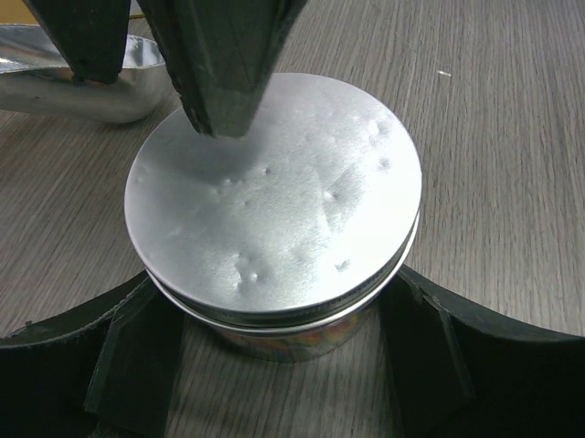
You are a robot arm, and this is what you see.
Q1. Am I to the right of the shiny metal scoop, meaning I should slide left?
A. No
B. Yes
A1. B

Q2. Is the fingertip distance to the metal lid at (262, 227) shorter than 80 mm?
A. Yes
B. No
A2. A

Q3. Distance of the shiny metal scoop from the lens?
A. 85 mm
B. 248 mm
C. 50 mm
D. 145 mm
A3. D

